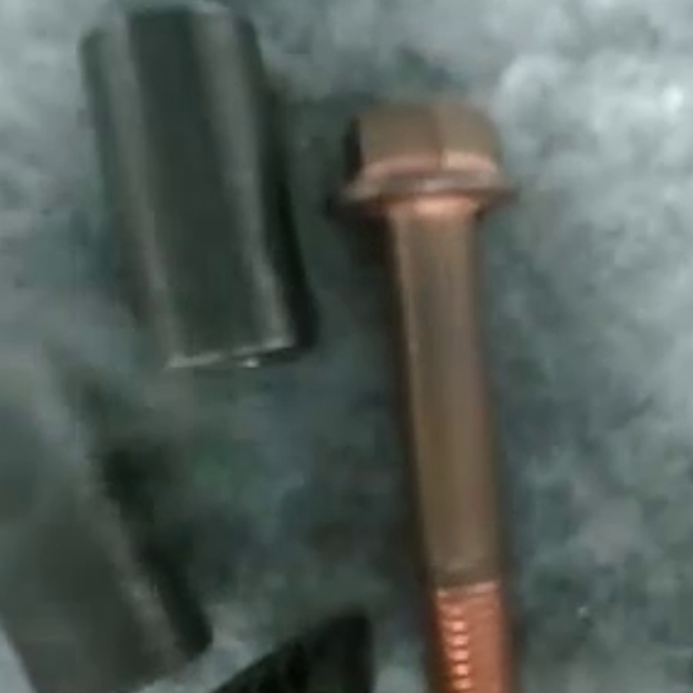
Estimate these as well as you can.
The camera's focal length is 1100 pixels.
Input: gripper aperture needed for the sleeves?
[1] 1.8 centimeters [2] 7.7 centimeters [3] 3.7 centimeters
Output: 1
Input: Please give distance of the bolt at (x=446, y=468) from the sleeves at (x=194, y=175).
[1] 2.1 centimeters [2] 3.7 centimeters
Output: 2
Input: what length is the sleeves
[1] 1.7 centimeters [2] 6.8 centimeters [3] 3.4 centimeters
Output: 3
